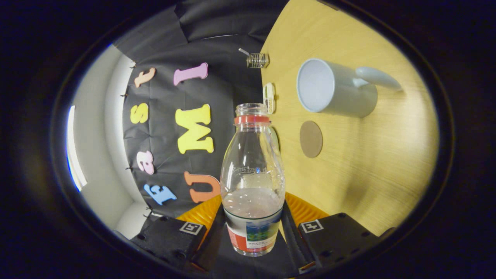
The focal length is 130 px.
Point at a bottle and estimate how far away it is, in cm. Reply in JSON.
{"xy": [252, 173], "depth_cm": 9.5}
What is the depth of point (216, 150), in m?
0.83
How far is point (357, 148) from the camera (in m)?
0.14
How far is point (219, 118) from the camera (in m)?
0.79
